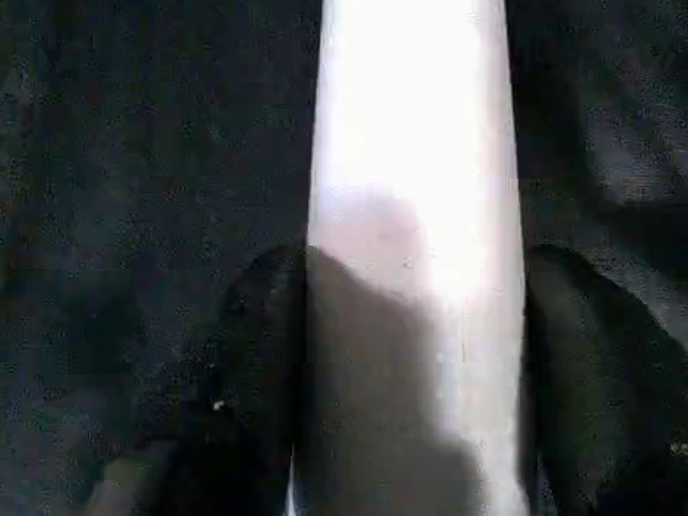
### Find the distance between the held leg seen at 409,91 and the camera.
96 mm.

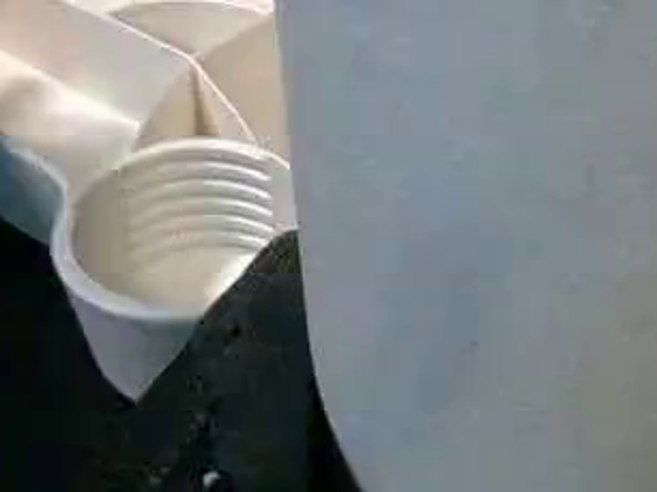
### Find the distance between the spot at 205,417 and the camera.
66 mm.

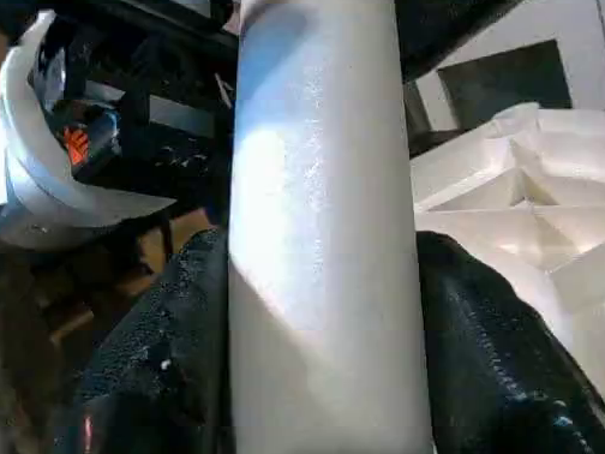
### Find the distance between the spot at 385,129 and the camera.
92 mm.

